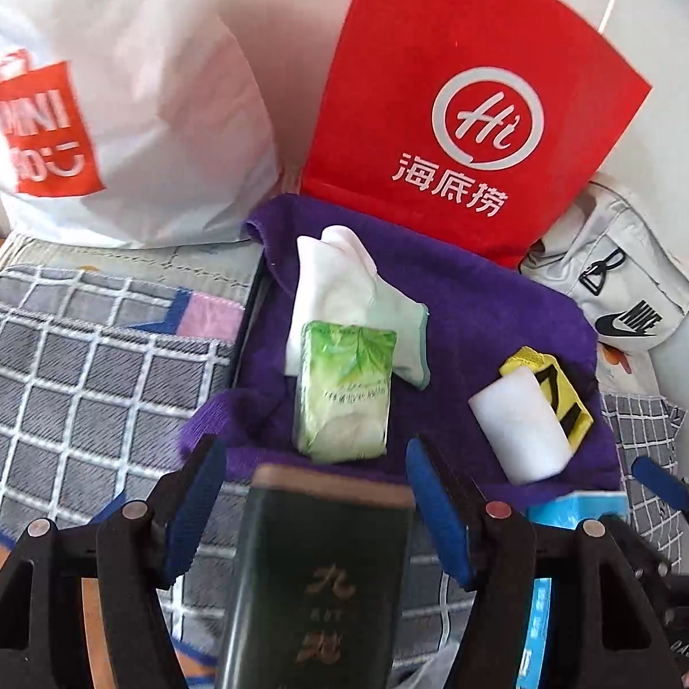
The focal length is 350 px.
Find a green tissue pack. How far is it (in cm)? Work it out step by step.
Pixel: (345, 368)
Edge pixels: (297, 389), (389, 398)
Span in pixels = sqrt((389 - 297)**2 + (398 - 389)**2) = 92 px
Real span ~ 5.3 cm
Distance = focal length * real span / span in pixels = 350 * 5.3 / 92 = 20.2 cm
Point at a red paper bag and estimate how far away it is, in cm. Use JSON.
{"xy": [475, 102], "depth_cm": 17.5}
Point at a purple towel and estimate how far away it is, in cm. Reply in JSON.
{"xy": [487, 311], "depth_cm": 30.5}
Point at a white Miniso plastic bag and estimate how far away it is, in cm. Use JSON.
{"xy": [123, 126], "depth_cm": 12.9}
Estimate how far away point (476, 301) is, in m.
0.30
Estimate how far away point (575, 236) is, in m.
0.28
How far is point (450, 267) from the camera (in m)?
0.29
